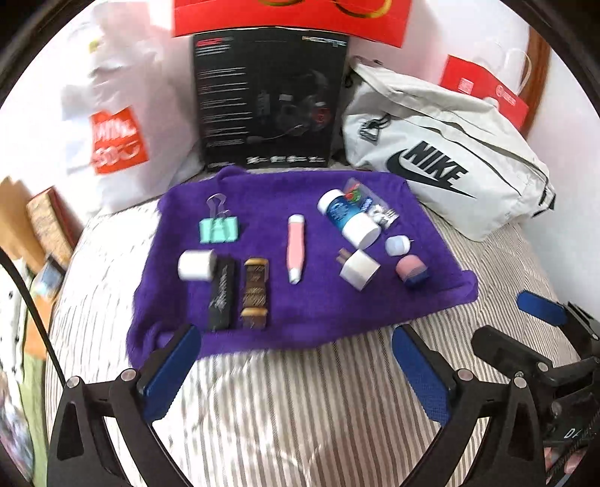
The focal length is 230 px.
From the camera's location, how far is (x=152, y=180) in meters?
0.264

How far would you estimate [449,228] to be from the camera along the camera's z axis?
0.309 metres

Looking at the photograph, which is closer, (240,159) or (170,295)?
(170,295)

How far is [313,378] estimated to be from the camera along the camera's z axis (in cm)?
18.0

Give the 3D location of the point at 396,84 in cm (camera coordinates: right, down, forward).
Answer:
(13.4, -23.6, 22.1)

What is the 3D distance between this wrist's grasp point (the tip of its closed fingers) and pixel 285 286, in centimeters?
9.7

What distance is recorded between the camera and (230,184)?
0.276 metres

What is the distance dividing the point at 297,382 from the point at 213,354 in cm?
7.7

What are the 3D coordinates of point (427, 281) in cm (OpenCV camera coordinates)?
(15.1, 2.4, 23.6)

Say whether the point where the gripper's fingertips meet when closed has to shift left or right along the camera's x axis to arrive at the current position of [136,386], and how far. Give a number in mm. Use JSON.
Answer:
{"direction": "left", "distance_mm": 58}

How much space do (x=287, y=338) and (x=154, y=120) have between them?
28.0cm

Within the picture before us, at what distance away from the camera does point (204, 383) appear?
170mm

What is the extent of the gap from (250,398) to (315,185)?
264 mm

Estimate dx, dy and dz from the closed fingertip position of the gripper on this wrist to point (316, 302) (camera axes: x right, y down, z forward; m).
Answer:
(0.019, 0.006, 0.088)

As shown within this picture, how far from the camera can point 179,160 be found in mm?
288

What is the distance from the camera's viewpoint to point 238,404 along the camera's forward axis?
16.2 centimetres

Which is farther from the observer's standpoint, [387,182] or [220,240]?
[387,182]

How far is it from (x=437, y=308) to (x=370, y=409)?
4.83 inches

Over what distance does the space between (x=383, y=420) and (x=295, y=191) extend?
283mm

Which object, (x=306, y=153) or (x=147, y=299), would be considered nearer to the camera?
(x=147, y=299)

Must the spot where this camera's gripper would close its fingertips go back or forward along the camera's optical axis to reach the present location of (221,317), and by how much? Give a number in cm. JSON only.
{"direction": "forward", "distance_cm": 6.1}

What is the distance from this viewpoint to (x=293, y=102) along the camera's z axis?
0.268m

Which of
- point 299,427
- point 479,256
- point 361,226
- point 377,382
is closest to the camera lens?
point 299,427

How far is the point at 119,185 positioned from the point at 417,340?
36.2 centimetres

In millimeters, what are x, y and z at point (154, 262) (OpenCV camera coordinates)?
(-140, 2, 197)

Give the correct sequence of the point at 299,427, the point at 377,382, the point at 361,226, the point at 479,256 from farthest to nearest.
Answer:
the point at 479,256
the point at 361,226
the point at 377,382
the point at 299,427

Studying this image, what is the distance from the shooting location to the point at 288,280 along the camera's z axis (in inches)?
9.11
